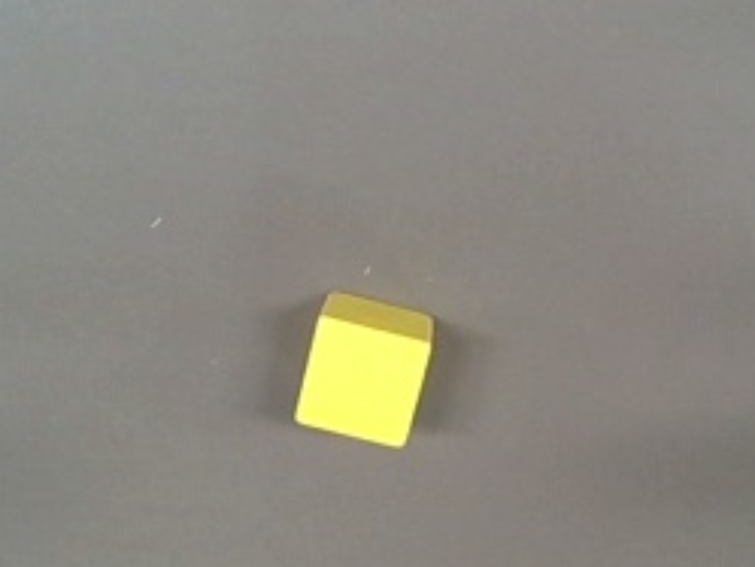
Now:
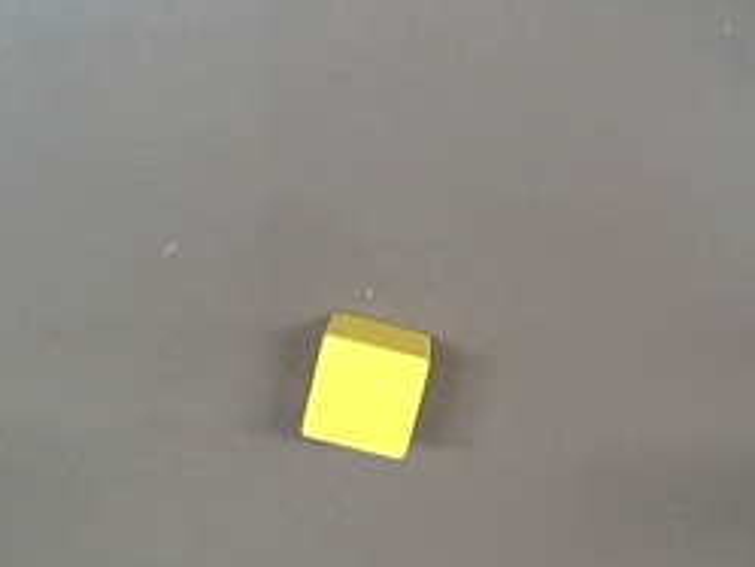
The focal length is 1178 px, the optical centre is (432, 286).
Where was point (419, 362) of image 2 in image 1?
[420, 344]
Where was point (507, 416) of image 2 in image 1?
[512, 401]
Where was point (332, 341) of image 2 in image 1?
[327, 322]
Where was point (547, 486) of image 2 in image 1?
[554, 474]
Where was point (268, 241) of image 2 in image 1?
[259, 215]
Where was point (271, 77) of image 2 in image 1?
[262, 40]
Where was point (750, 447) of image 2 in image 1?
out of view
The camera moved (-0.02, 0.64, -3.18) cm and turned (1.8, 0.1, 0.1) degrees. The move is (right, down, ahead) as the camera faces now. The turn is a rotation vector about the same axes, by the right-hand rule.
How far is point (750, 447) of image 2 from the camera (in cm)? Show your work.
Match in image 1: out of view, so can't triangulate
Estimated depth: about 58.6 cm
